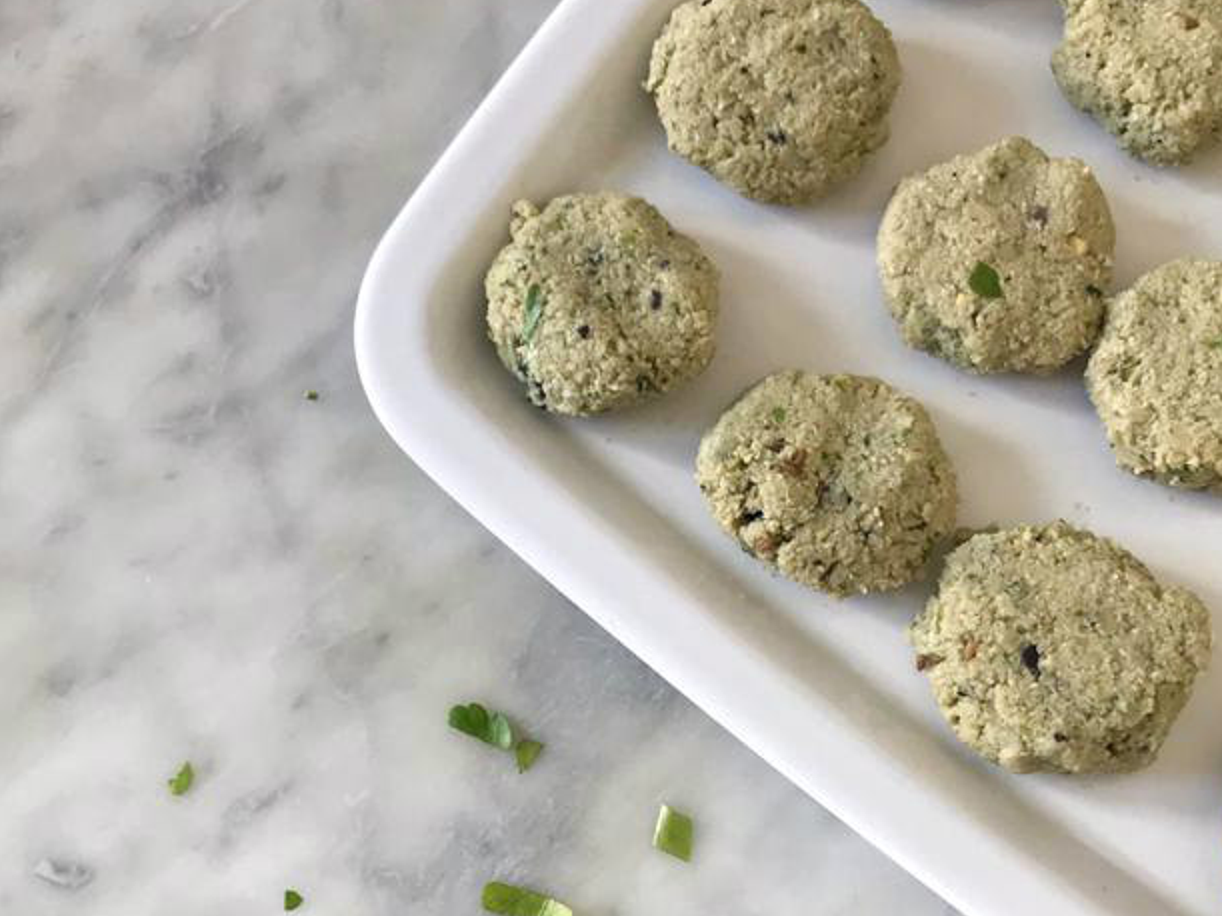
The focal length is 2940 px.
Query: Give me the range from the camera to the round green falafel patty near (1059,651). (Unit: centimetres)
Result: The round green falafel patty near (1059,651) sits about 46.9 cm away.
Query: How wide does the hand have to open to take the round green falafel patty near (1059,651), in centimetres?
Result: My estimate is 4.5 cm.
